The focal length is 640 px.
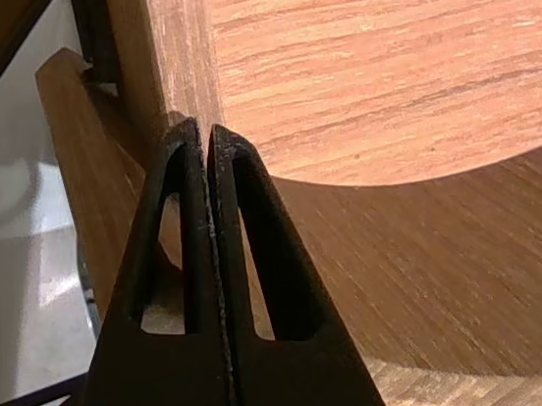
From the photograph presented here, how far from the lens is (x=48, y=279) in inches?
19.07

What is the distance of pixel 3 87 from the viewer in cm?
42.0

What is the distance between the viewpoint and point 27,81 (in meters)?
0.423

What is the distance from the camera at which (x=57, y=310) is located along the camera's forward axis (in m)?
0.499

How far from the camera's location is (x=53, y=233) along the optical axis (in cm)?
47.1

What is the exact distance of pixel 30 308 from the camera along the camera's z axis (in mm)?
491

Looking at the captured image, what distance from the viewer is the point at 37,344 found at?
1.661 feet

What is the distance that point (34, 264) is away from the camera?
1.560ft

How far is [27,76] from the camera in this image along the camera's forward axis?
1.385 ft
